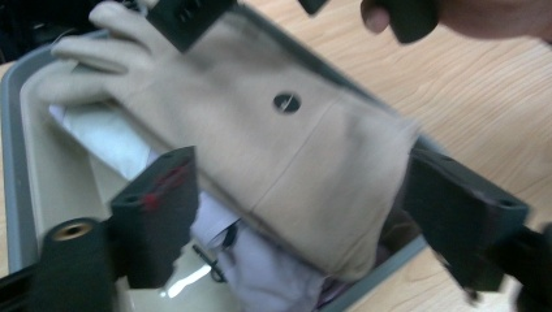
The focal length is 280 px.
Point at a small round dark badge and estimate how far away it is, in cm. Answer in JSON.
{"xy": [287, 100], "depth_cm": 15.2}
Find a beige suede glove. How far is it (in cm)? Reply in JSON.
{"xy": [303, 167], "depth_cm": 13.5}
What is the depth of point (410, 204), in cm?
9.2
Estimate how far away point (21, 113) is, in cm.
18.8
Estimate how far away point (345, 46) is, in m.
0.365
